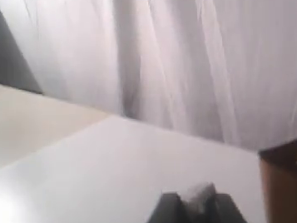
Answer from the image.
farthest of point column 184, row 216 and point column 122, row 60 - point column 122, row 60
farthest of point column 123, row 7 and point column 216, row 215 - point column 123, row 7
farthest of point column 239, row 143 and point column 93, row 30 - point column 93, row 30
point column 216, row 215 ↔ point column 184, row 216 distance - 0.3 in
point column 239, row 143 to point column 93, row 30 straight line - 22.2 in
camera range to point column 265, row 73 - 33.6 in
